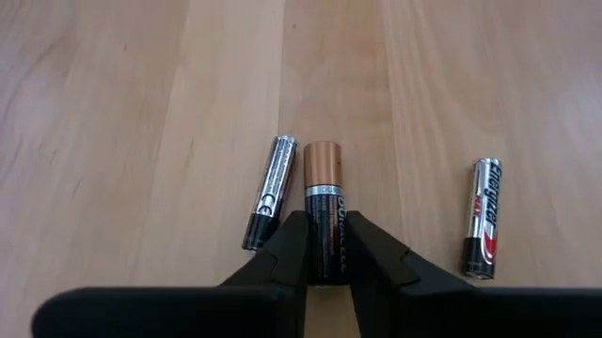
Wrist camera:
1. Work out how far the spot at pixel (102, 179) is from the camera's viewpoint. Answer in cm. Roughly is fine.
Approximately 11 cm.
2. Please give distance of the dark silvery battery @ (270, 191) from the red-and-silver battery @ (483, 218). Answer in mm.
Approximately 69 mm.
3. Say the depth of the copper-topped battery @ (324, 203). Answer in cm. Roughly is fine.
Approximately 10 cm.
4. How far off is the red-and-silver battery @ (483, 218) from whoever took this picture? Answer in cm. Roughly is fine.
Approximately 10 cm.
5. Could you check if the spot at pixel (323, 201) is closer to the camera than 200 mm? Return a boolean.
True
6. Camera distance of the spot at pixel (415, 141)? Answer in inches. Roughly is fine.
Approximately 4 in.
